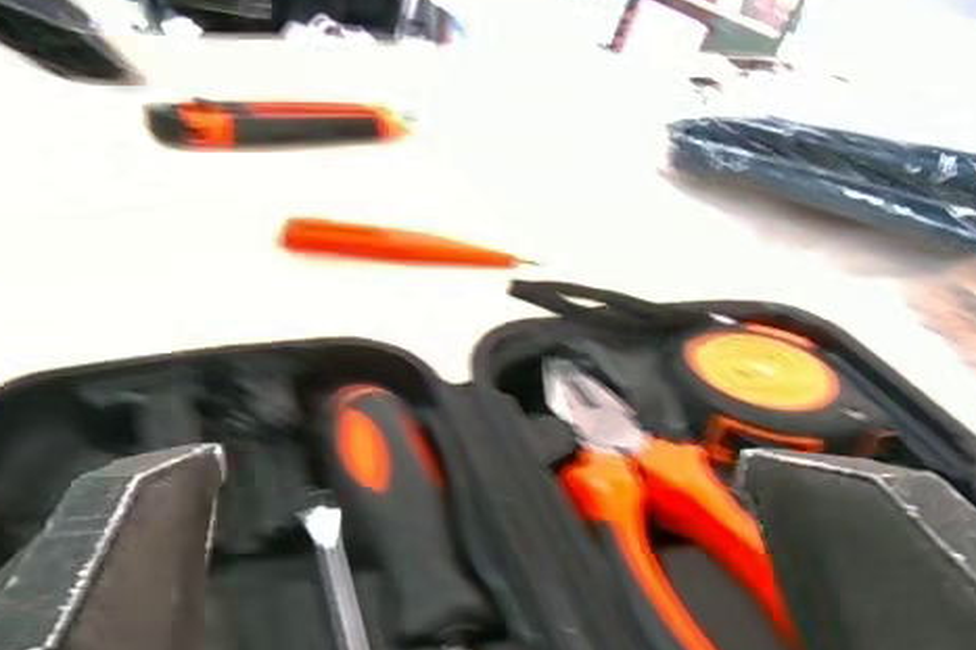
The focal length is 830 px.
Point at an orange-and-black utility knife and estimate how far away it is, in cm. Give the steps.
Pixel: (180, 124)
Opposite edges: (149, 123), (406, 123)
Size in pixels = 406 - 149 = 257 px
Physical size ≈ 14.5 cm
Depth = focal length · physical size / size in pixels = 830 · 14.5 / 257 = 46.8 cm
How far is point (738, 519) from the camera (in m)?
0.216
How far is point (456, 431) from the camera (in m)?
0.236
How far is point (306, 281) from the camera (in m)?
0.352
